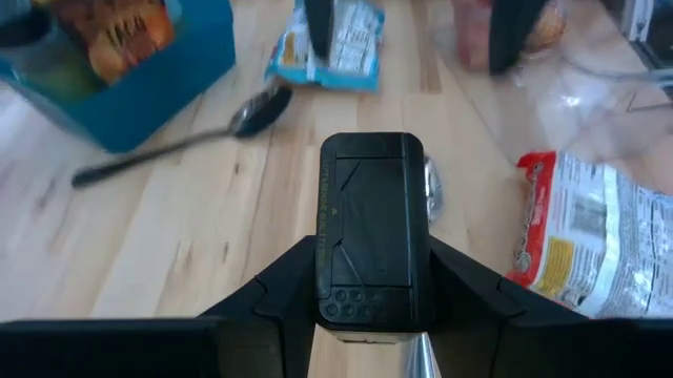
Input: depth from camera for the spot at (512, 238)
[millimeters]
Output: 259 millimeters
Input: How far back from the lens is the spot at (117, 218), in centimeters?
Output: 26.9 centimeters
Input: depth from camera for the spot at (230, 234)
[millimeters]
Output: 262 millimeters
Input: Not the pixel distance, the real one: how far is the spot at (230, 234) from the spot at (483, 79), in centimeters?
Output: 30.2 centimeters
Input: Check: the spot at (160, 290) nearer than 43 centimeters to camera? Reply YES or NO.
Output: YES
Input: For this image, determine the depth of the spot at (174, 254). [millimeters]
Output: 252 millimeters
